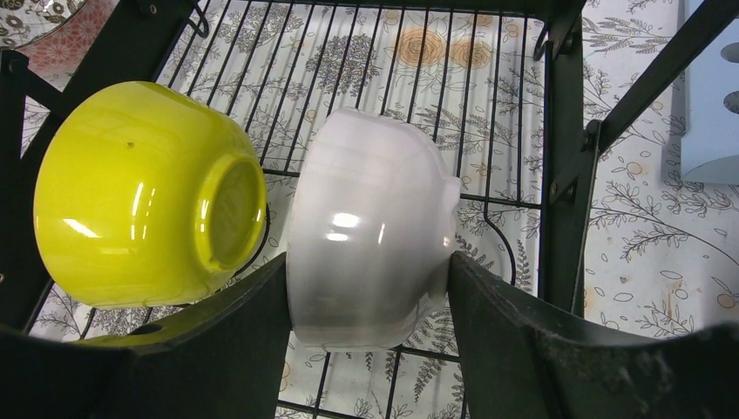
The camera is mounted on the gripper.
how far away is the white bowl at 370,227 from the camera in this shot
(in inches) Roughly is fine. ~5 inches
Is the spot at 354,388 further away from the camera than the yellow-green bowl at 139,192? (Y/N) Y
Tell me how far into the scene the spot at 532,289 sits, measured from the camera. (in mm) ~220 millimetres
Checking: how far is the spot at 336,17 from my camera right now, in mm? ~316 millimetres
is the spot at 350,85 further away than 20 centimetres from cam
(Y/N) Y
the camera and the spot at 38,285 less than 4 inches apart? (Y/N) N
